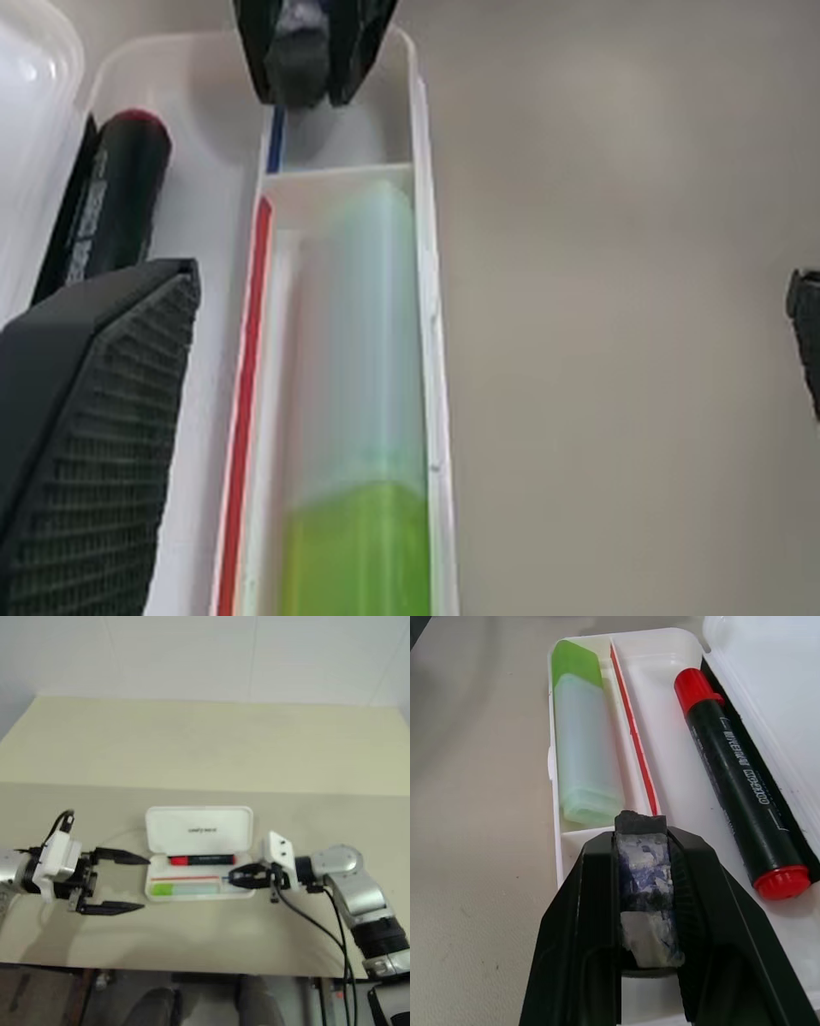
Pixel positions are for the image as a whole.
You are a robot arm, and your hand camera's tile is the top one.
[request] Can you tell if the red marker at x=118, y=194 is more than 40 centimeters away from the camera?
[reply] no
